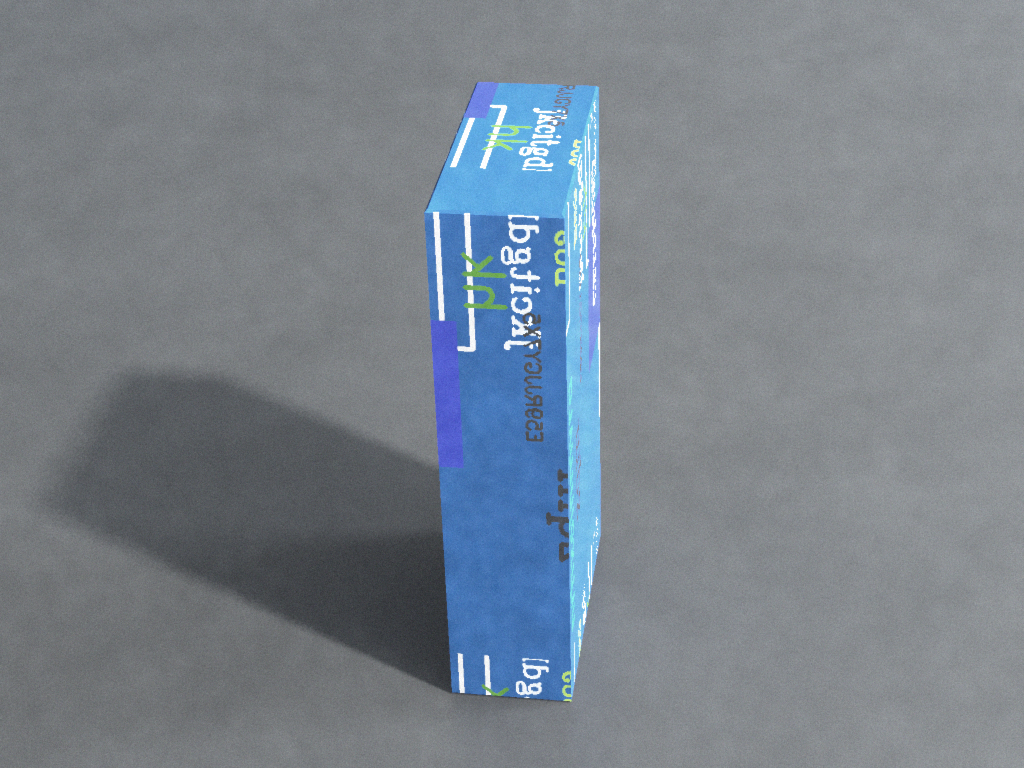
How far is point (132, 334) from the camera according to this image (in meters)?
0.823

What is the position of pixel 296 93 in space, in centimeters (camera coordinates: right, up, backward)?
(-11.8, 15.9, -104.0)

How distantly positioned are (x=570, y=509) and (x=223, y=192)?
416 mm

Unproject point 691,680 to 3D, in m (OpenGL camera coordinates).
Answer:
(0.059, -0.097, -0.622)

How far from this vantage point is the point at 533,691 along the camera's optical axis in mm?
614

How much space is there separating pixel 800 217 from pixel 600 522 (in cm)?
26.1

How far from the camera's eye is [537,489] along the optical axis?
0.571 m

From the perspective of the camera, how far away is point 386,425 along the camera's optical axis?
0.756 metres

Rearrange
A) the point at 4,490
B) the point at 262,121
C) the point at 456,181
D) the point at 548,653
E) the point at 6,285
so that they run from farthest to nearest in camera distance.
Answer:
the point at 262,121
the point at 6,285
the point at 4,490
the point at 548,653
the point at 456,181

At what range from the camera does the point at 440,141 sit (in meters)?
0.982

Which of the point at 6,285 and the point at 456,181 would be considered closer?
the point at 456,181

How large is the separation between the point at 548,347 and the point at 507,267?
2.8cm

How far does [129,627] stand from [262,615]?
4.6 cm

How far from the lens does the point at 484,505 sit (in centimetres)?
57.7

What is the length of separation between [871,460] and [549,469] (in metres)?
0.204

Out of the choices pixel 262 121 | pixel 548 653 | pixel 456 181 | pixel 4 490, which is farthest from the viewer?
pixel 262 121

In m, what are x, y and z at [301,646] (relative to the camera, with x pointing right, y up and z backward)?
(-0.071, -0.089, -0.642)

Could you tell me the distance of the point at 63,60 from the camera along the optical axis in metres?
1.090

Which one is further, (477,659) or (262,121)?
(262,121)

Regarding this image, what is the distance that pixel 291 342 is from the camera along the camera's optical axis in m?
0.813

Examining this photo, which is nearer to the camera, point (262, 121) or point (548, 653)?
point (548, 653)

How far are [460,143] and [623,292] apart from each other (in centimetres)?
28.9

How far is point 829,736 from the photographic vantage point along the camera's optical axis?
0.598 m
